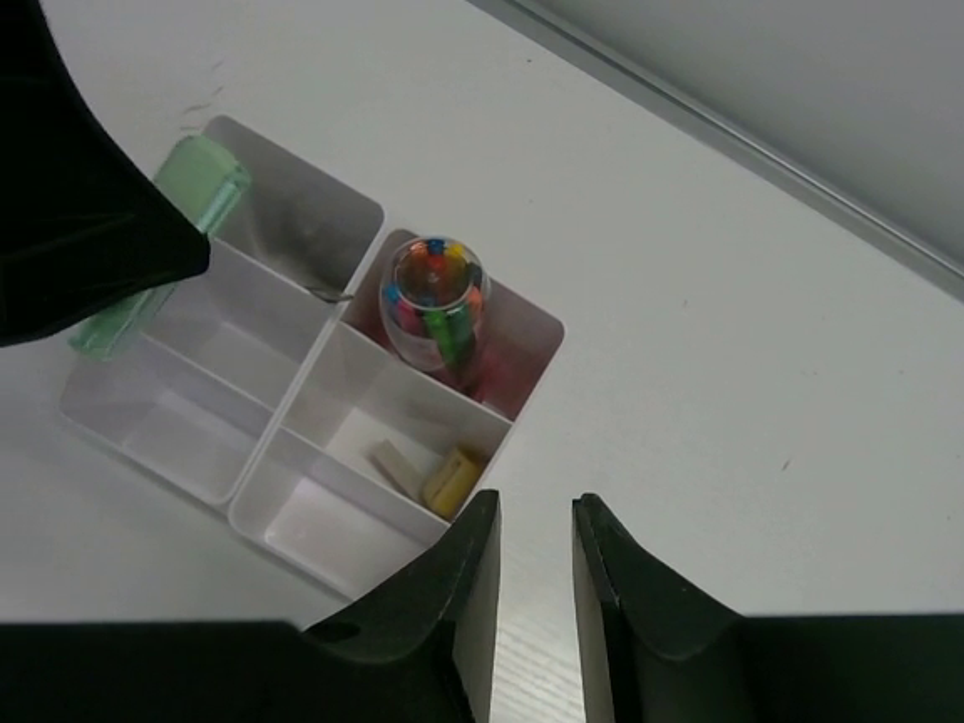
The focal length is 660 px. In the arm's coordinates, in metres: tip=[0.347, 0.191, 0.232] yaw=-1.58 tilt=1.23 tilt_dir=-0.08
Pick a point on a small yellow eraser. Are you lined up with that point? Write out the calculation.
Small yellow eraser: at (456, 477)
Spot straight below the gripper: (456, 599)
Gap right in the picture ~ -0.007 m
Gap up in the picture ~ 0.057 m
Picture right, in the arm's axes = (cos(yaw), sin(yaw)) = (cos(-1.58), sin(-1.58)) = (-0.009, -1.000)
Picture up, in the arm's axes = (-sin(yaw), cos(yaw)) = (1.000, -0.009)
Move = gap right * picture right + gap up * picture up = -0.007 * (-0.009, -1.000) + 0.057 * (1.000, -0.009) = (0.057, 0.006) m
Goal = tip + move = (0.347, 0.191) + (0.057, 0.006) = (0.404, 0.197) m
Length of the move = sqrt(0.057**2 + 0.006**2) = 0.057 m
Lined up (within 0.02 m)? 0.057 >= 0.02, so no
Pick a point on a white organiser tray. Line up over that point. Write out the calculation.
White organiser tray: at (298, 392)
Spot straight below the gripper: (456, 599)
Gap right in the picture ~ -0.083 m
Gap up in the picture ~ 0.081 m
Picture right, in the arm's axes = (cos(yaw), sin(yaw)) = (cos(-1.58), sin(-1.58)) = (-0.009, -1.000)
Picture up, in the arm's axes = (-sin(yaw), cos(yaw)) = (1.000, -0.009)
Move = gap right * picture right + gap up * picture up = -0.083 * (-0.009, -1.000) + 0.081 * (1.000, -0.009) = (0.082, 0.082) m
Goal = tip + move = (0.347, 0.191) + (0.082, 0.082) = (0.429, 0.273) m
Length of the move = sqrt(0.082**2 + 0.082**2) = 0.116 m
Lined up before the move (within 0.02 m)? 0.116 >= 0.02, so no
